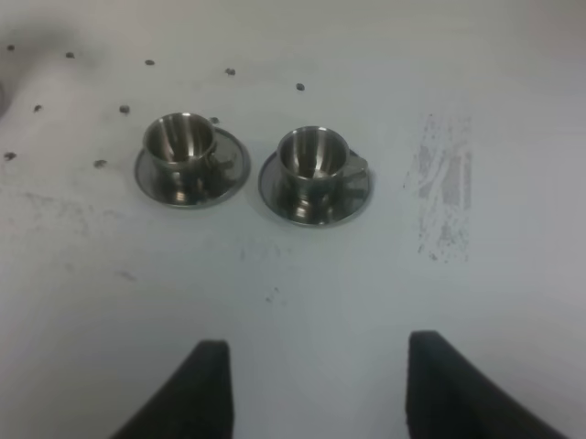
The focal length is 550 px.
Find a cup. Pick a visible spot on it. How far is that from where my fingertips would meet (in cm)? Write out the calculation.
Where the fingertips would meet: at (312, 364), depth ≈ 12.0 cm
Cup: at (316, 162), depth ≈ 45.4 cm
Forward = object depth - fingertip depth = 45.4 - 12.0 = 33.4 cm
Right of the fingertips ≈ 1.6 cm
Down from the fingertips ≈ -8.1 cm
Straight-line distance = √(forward² + right² + down²) = √(33.4² + 1.6² + (-8.1)²) = 34.4 cm
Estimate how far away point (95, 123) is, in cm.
51.2
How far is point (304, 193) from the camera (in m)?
0.43
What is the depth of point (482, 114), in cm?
52.3
